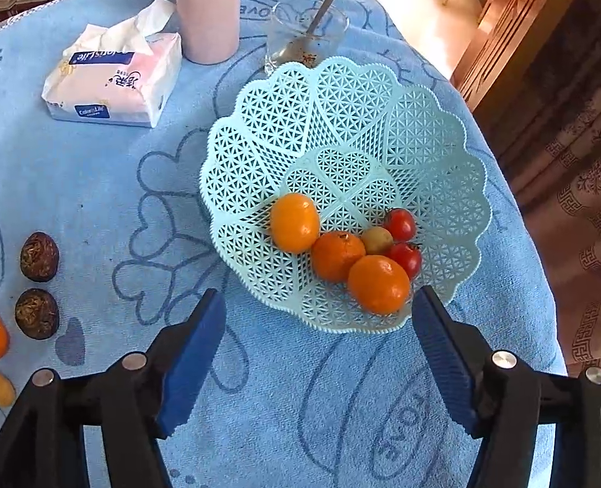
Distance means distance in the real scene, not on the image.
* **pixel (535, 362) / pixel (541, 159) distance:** 74.1 cm
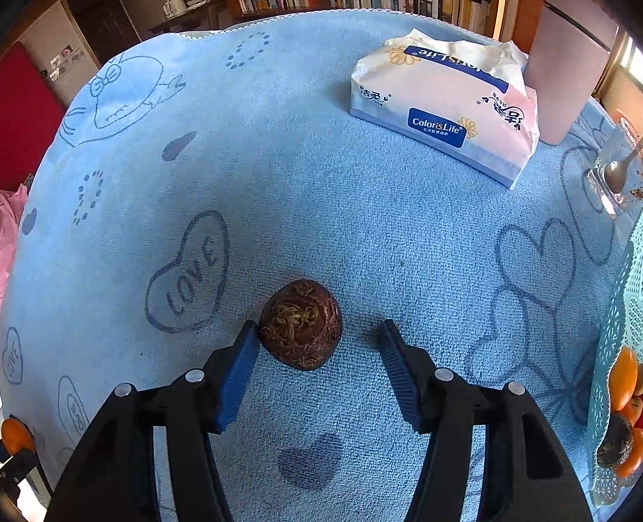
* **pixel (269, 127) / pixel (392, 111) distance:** 9.1 cm
